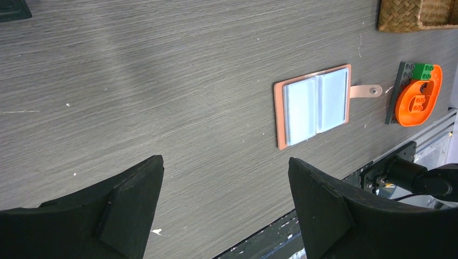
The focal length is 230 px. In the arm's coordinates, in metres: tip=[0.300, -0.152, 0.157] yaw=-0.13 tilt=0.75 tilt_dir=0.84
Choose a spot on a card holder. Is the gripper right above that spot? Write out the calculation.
Card holder: at (313, 105)
Going straight down, the gripper lands at: (168, 116)
Offset right in the picture ≈ 0.222 m
Offset up in the picture ≈ -0.003 m
Picture right, in the arm's axes = (cos(yaw), sin(yaw)) = (cos(-0.13), sin(-0.13)) = (0.992, -0.130)
Picture up, in the arm's axes = (-sin(yaw), cos(yaw)) = (0.130, 0.992)
Move = offset right · picture right + offset up · picture up = 0.222 · (0.992, -0.130) + (-0.003) · (0.130, 0.992) = (0.220, -0.032) m
Target = tip + move = (0.300, -0.152) + (0.220, -0.032) = (0.520, -0.184) m
Length of the move = √(0.220² + (-0.032)²) = 0.222 m
Lined up (within 0.02 m)? 0.222 ≥ 0.02, so no
